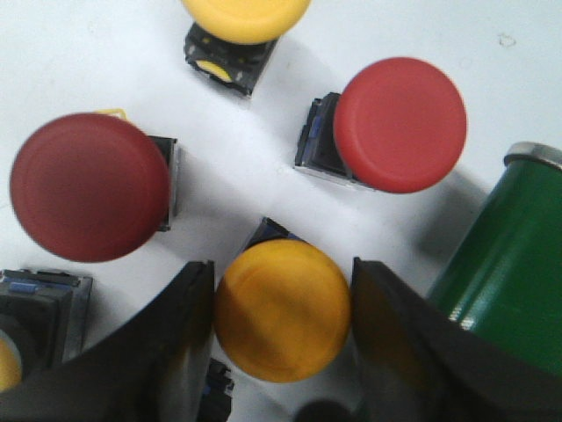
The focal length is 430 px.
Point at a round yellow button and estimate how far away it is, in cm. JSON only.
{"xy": [284, 298], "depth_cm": 11.7}
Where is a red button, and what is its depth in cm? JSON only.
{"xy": [90, 179], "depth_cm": 10.8}
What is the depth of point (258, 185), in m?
0.190
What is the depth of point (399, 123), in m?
0.120
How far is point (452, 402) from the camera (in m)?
0.066
